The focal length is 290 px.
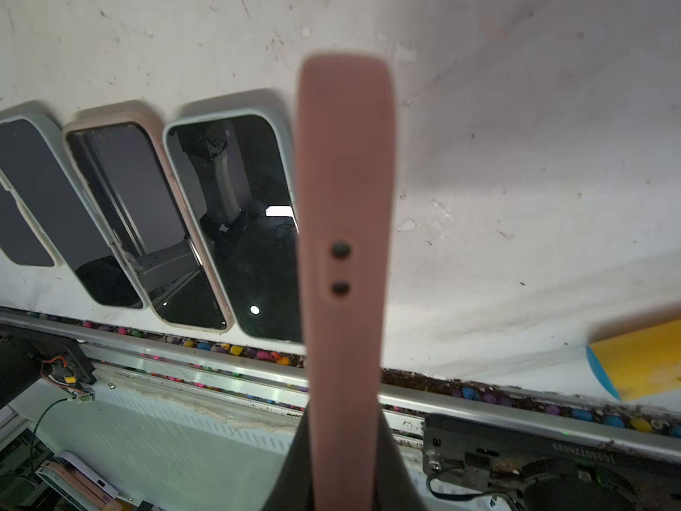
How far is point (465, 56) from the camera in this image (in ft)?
0.365

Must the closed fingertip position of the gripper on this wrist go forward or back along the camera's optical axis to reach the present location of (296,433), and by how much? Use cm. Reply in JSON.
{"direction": "back", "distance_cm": 1.8}

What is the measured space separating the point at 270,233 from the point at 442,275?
10.2 cm

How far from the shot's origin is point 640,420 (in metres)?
0.179

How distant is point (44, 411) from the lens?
540 mm

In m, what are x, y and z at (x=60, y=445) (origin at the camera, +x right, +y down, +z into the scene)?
(-0.596, 0.378, 0.618)

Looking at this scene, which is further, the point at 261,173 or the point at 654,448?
the point at 654,448

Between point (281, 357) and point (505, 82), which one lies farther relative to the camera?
point (281, 357)

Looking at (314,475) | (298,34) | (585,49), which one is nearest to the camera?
(314,475)

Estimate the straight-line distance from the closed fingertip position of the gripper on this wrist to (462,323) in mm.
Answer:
106

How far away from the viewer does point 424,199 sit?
0.468ft

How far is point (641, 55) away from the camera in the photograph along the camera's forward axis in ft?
0.322

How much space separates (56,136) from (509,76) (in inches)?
10.30

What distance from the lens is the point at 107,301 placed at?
262 mm

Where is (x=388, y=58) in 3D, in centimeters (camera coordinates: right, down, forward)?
(2.0, -7.7, 11.9)

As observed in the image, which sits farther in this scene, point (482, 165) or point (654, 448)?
point (654, 448)

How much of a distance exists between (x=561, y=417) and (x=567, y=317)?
8.5 cm

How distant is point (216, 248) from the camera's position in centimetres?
19.0

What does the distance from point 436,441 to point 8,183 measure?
0.374m

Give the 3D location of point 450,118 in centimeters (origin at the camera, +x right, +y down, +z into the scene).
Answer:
(4.7, -5.5, 12.3)

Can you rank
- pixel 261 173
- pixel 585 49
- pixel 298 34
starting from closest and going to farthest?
1. pixel 585 49
2. pixel 298 34
3. pixel 261 173

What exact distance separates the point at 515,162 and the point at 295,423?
0.282 m

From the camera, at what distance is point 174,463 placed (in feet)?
1.503

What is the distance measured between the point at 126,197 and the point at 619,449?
1.189 feet

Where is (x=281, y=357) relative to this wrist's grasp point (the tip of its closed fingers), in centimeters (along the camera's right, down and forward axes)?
(-5.6, 4.1, 17.6)

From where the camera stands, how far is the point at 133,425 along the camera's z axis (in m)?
0.427

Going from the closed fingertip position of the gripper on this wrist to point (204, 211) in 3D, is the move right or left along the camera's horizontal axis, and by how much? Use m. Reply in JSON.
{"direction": "left", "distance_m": 0.085}
